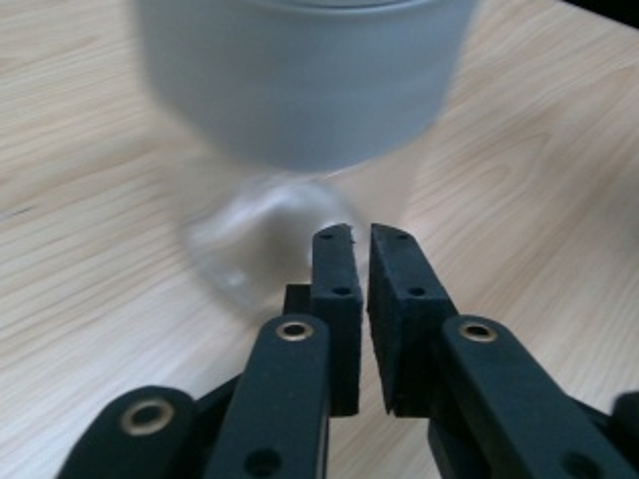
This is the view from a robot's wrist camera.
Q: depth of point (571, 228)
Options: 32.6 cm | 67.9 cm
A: 32.6 cm
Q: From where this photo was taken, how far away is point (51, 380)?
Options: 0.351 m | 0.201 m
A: 0.201 m
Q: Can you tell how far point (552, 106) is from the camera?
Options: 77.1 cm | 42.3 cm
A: 42.3 cm
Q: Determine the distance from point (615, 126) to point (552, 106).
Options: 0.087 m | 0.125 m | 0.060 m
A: 0.060 m
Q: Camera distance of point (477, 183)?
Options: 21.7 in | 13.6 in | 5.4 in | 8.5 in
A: 13.6 in
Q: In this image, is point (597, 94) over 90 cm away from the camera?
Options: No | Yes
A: No
